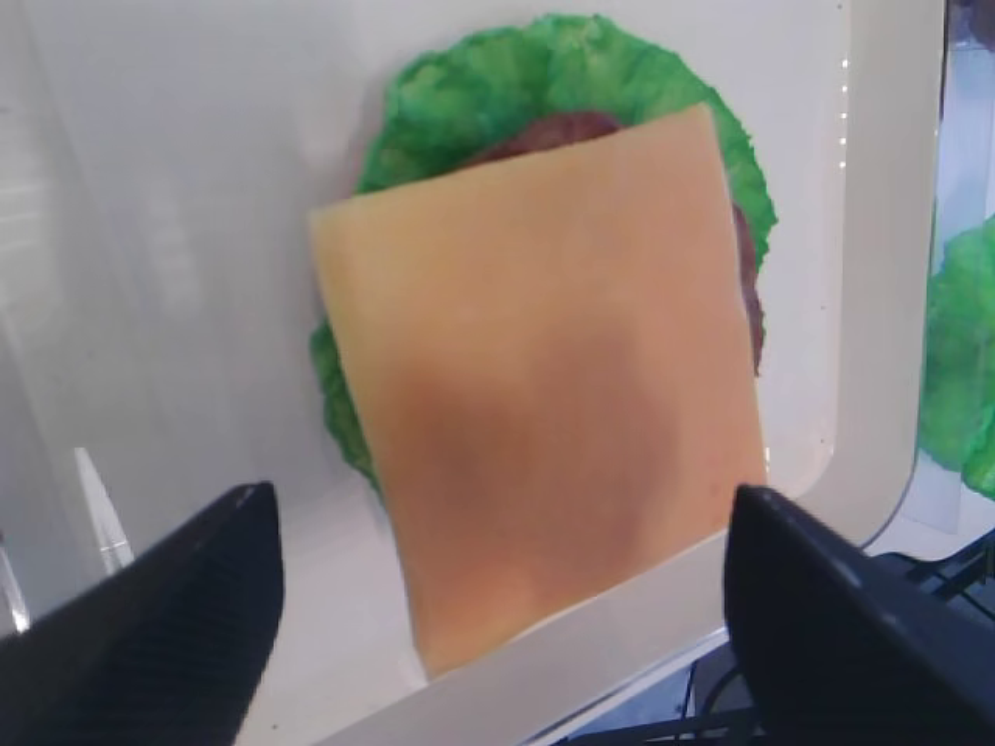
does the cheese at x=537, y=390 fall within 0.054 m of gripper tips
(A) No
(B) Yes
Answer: B
